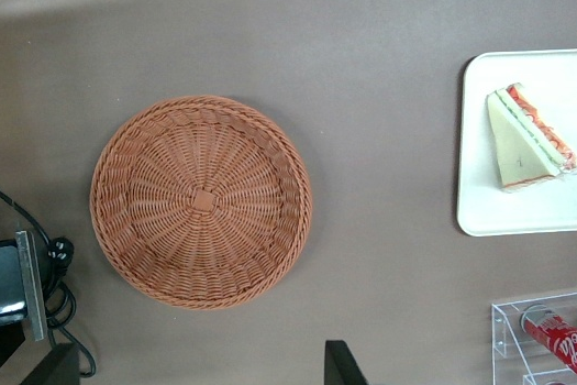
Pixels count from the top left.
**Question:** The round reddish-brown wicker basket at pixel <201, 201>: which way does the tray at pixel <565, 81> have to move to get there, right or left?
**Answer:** left

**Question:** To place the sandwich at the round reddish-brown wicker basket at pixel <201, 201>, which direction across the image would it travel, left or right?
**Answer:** left

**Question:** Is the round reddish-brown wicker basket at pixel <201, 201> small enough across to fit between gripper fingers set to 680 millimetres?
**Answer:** yes

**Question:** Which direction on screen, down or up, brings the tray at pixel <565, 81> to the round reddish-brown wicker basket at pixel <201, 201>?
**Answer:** down

